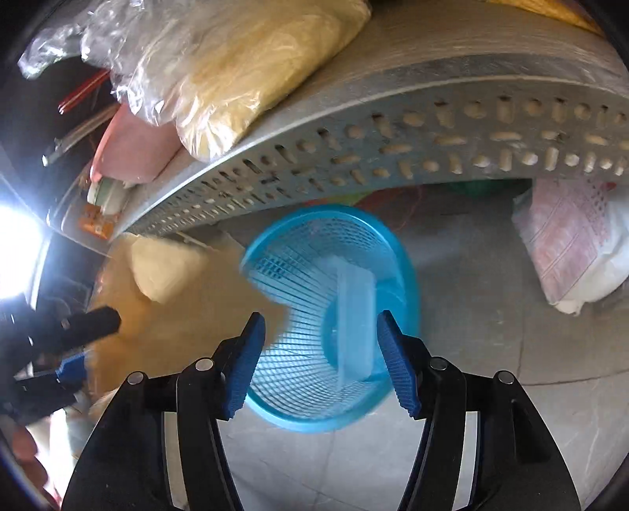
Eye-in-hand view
Prompt: Checking: how far is pixel [422, 64] from my camera right now?
A: 12.6 cm B: 7.8 cm C: 32.6 cm D: 20.2 cm
Response: B

Prompt: How far away from the viewer does pixel [255, 417] sit?
A: 87.2 cm B: 13.3 cm C: 24.9 cm D: 46.6 cm
Response: D

Prompt: Pixel [278, 443]: less than 70 cm from camera?
A: No B: Yes
Response: B

Prompt: Camera distance of pixel [406, 219]?
A: 22.9 cm B: 11.9 cm C: 44.1 cm
Response: C

Prompt: Tell me the distance from the viewpoint to pixel [199, 124].
A: 15.4 cm B: 29.9 cm
Response: A

Prompt: Find the distance between pixel [405, 435] and the camera.
A: 30.0 cm B: 15.3 cm C: 58.7 cm D: 7.8 cm
Response: A

Prompt: From the camera, how far is pixel [468, 387]?
A: 19.3 cm B: 6.2 cm C: 10.9 cm
Response: B

